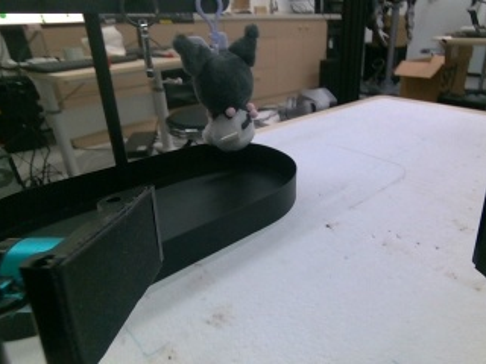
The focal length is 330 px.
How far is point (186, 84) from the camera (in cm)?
277.0
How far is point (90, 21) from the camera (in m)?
0.260
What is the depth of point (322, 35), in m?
3.526
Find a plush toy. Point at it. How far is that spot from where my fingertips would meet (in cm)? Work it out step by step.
Where the fingertips would meet: pixel (312, 203), depth ≈ 11.4 cm
Plush toy: pixel (220, 72), depth ≈ 32.6 cm
Ahead = object depth - fingertip depth = 32.6 - 11.4 = 21.2 cm
Right of the fingertips ≈ -7.2 cm
Down from the fingertips ≈ -11.6 cm
Total distance = √(ahead² + right² + down²) = √(21.2² + (-7.2)² + (-11.6)²) = 25.2 cm
